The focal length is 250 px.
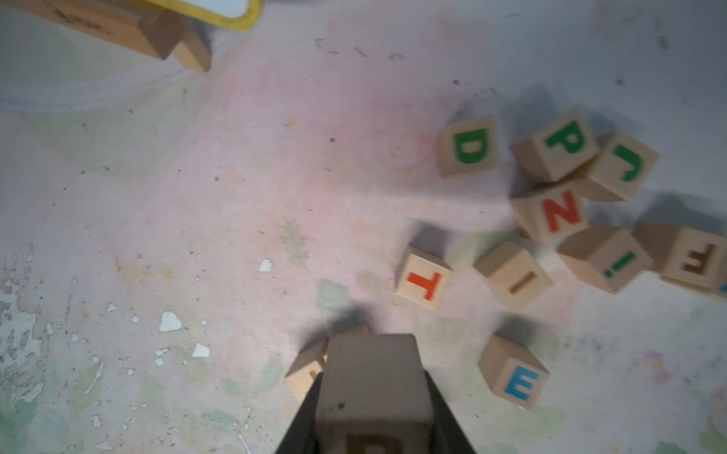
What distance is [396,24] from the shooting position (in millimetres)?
179

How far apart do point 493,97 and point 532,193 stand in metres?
0.07

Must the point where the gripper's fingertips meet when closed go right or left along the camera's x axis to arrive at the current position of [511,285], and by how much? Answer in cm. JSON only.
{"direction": "right", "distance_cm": 9.0}

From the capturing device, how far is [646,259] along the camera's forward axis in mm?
157

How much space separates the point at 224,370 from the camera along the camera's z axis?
0.727 feet

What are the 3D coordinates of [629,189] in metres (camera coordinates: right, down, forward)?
(0.160, -0.024, 0.153)

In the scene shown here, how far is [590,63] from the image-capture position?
17.3cm

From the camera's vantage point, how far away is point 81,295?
8.81 inches

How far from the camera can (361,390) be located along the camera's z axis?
0.07 metres

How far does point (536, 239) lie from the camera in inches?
6.60

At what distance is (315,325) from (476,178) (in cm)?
16.5

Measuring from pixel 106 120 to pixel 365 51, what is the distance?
0.699 ft

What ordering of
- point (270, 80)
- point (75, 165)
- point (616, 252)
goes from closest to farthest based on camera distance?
point (616, 252), point (270, 80), point (75, 165)

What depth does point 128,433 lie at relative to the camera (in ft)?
0.78

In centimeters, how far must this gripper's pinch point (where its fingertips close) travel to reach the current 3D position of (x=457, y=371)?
14.3

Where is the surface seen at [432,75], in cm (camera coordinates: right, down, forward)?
(4.8, -10.4, 18.2)

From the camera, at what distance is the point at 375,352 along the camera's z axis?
84 mm

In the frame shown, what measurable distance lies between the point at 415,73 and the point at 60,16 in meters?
0.22

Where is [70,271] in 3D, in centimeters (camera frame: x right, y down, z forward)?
(-25.6, 3.2, 22.2)

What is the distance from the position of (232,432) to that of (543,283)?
278mm

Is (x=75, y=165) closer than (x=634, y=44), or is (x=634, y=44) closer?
(x=634, y=44)

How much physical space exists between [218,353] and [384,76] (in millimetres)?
249

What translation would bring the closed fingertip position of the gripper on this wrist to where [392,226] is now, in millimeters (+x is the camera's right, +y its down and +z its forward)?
(17, -55, 101)

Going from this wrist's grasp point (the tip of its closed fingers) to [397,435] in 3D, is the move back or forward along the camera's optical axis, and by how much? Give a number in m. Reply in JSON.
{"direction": "back", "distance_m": 0.030}

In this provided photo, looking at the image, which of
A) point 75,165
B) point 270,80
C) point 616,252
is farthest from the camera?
point 75,165

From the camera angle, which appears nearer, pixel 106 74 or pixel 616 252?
pixel 616 252
